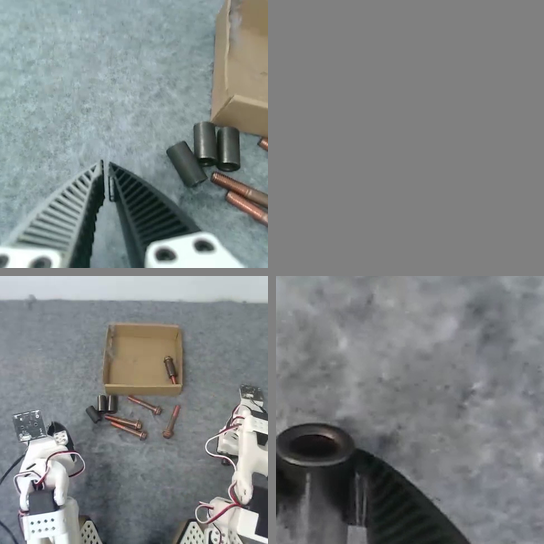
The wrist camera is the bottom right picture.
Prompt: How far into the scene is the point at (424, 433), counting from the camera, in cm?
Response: Approx. 12.8 cm.

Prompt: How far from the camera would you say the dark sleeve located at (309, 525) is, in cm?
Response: Approx. 11.4 cm.

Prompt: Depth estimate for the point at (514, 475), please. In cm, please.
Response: Approx. 13.6 cm.

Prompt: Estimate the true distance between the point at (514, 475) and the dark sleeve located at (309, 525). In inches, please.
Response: Approx. 2.2 in.

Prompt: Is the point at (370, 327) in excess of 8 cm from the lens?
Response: Yes.

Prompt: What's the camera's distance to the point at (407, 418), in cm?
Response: Approx. 12.6 cm.

